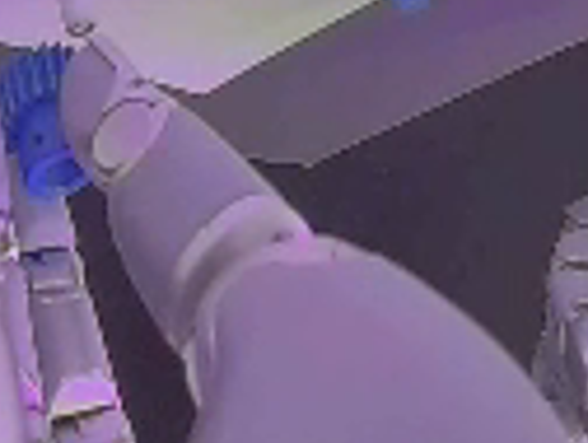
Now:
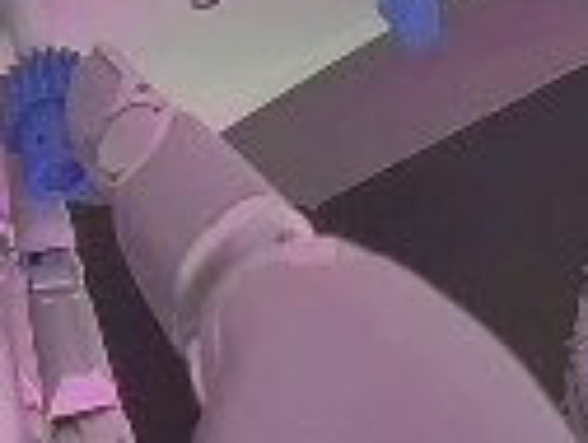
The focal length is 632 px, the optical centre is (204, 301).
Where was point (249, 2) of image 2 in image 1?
out of view
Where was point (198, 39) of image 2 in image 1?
out of view
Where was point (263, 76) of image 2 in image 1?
[265, 32]
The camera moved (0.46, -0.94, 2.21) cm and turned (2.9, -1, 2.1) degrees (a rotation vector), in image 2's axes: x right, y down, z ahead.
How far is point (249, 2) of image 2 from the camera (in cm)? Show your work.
Same point in image 1: out of view, so can't triangulate
Depth ≈ 18.4 cm
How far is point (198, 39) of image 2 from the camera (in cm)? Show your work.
Same point in image 1: out of view, so can't triangulate
Depth ≈ 19.4 cm
